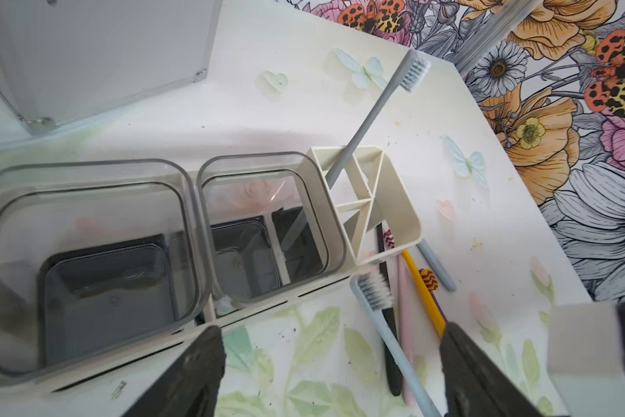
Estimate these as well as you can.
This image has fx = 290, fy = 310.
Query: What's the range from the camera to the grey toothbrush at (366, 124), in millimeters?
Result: ~198 millimetres
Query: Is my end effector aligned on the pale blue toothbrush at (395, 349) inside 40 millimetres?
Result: no
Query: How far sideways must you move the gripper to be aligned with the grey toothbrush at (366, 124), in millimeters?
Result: right 21 millimetres
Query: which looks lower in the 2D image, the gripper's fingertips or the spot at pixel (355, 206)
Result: the gripper's fingertips
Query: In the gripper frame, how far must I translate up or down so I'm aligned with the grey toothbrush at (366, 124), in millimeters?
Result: up 28 millimetres
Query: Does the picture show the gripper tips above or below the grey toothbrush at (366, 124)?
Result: below
